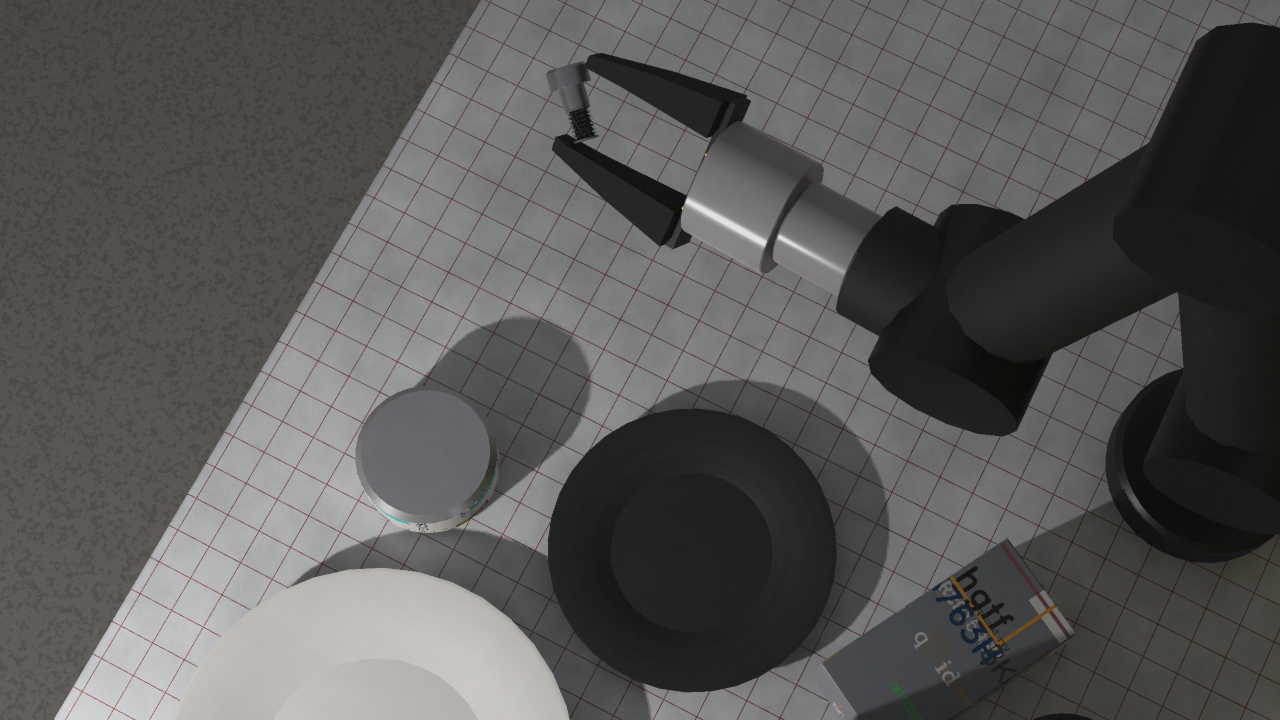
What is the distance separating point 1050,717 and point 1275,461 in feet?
0.657

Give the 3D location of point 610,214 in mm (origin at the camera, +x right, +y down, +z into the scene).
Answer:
(-19, -92, 1371)

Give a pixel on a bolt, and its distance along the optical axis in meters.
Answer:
(574,97), 1.248 meters

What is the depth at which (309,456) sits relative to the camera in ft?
4.345

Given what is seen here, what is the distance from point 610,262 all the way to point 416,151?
0.477 ft

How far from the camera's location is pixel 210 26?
2175 millimetres

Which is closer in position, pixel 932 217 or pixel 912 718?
pixel 912 718

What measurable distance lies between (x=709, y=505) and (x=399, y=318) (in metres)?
0.227

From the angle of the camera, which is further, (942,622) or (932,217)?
(932,217)

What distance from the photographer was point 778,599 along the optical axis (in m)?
1.290

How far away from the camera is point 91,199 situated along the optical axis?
2120 mm

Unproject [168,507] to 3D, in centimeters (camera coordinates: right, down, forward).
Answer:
(-44.3, 13.9, 203.0)

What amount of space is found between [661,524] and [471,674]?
0.145 meters

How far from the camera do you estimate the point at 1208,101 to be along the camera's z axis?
92.9 cm

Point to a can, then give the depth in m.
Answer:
[427,459], 1.288 m

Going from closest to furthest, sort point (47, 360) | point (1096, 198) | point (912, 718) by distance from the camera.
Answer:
point (1096, 198) → point (912, 718) → point (47, 360)

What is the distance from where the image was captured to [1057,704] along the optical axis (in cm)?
128.1

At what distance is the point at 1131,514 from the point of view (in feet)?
4.239

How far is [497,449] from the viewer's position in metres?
1.298
